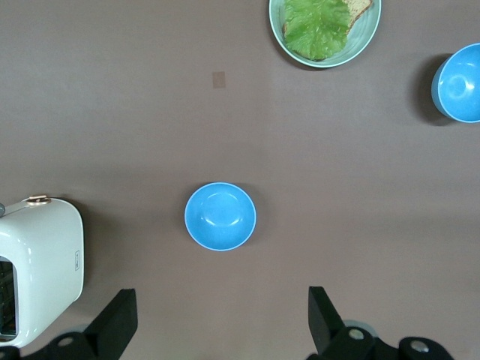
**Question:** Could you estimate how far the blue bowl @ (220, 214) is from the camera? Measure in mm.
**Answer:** That's 585 mm.

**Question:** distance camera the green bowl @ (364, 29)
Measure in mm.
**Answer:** It's roughly 530 mm from the lens.

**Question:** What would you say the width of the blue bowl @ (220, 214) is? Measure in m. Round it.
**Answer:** Roughly 0.14 m.

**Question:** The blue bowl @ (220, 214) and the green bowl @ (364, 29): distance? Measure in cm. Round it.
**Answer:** About 44 cm apart.

